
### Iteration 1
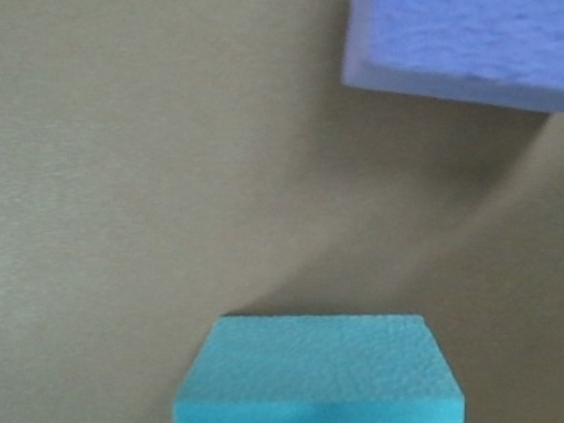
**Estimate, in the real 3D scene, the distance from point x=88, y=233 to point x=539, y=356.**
about 0.133 m


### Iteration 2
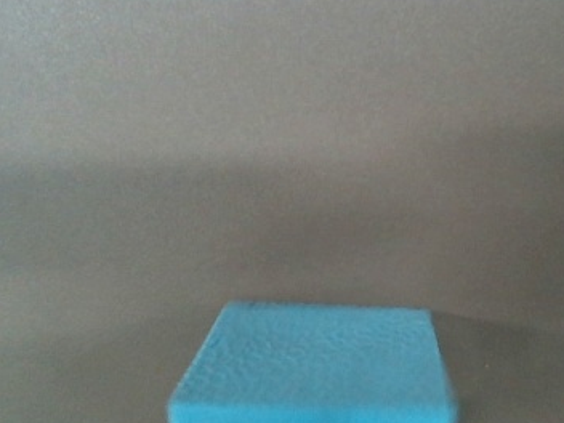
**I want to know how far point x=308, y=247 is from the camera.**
about 0.172 m

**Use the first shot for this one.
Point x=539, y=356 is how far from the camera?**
about 0.174 m


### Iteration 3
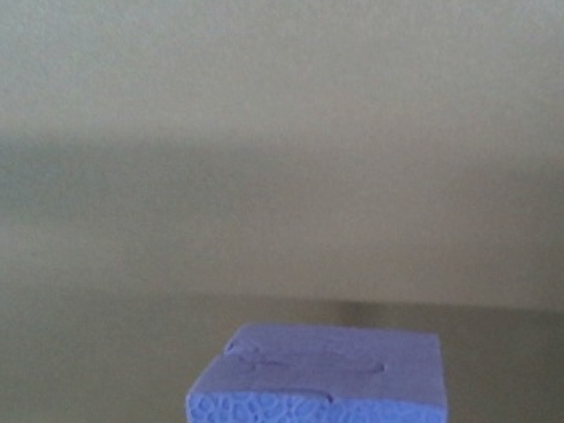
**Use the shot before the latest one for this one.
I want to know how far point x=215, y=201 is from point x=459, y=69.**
about 0.073 m


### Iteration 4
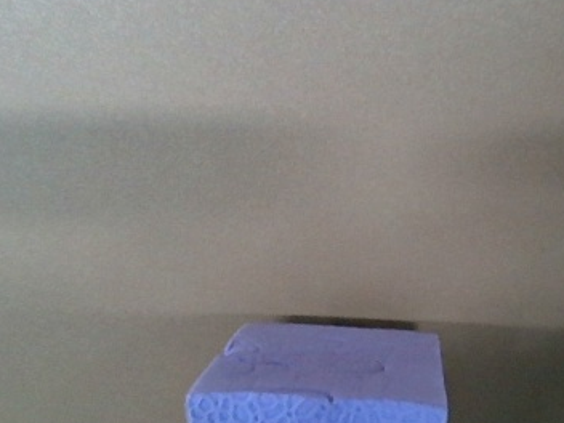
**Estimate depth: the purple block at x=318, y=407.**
about 0.125 m

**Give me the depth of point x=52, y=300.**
about 0.213 m

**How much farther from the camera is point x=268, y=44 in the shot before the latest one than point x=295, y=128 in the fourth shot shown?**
0.036 m

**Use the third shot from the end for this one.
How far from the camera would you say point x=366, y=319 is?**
about 0.165 m

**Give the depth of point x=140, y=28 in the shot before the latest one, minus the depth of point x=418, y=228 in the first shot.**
0.057 m

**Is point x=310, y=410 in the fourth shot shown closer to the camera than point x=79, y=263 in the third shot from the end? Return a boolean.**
true

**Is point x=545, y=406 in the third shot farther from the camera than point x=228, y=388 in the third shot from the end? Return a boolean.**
true

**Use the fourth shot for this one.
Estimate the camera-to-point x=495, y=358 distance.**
about 0.193 m

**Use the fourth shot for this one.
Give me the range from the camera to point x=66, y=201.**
about 0.203 m

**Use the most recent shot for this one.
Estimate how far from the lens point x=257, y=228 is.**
about 0.195 m

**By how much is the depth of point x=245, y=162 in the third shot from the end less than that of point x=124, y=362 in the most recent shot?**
0.048 m

